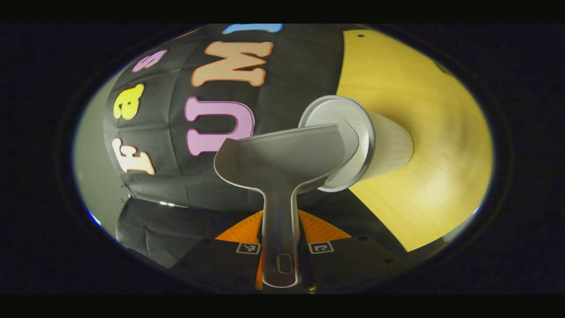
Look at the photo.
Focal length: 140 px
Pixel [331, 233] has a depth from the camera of 88 mm.
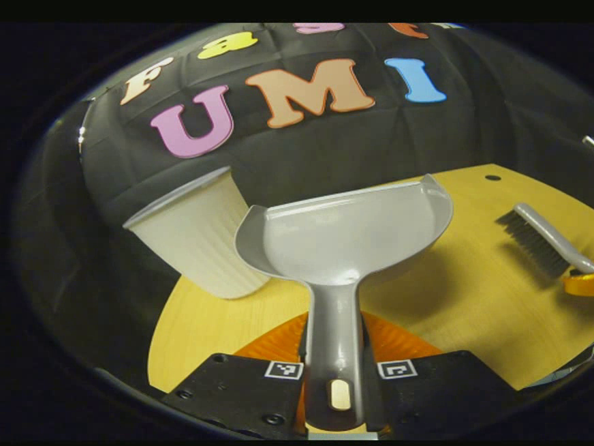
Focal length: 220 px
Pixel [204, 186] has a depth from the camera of 253 mm.
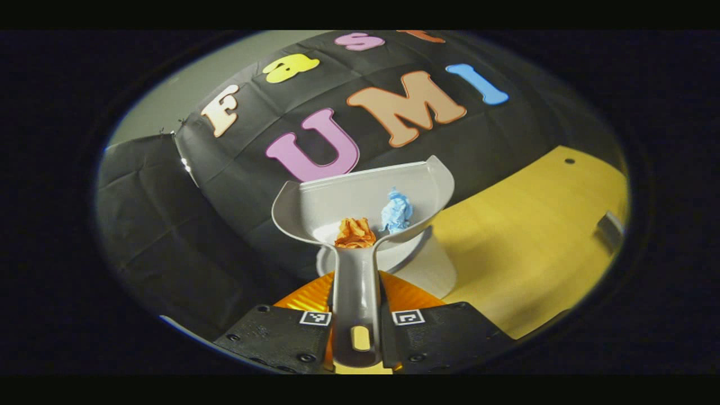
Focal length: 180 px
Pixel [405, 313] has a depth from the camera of 68 mm.
